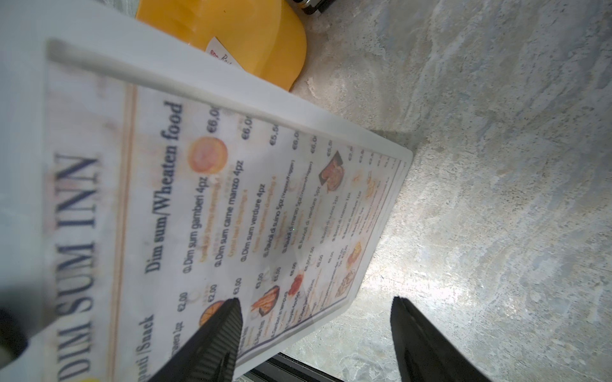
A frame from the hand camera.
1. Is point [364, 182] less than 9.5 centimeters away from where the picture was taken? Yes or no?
No
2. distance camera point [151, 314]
About 0.087 meters
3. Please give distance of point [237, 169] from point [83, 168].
About 0.045 meters
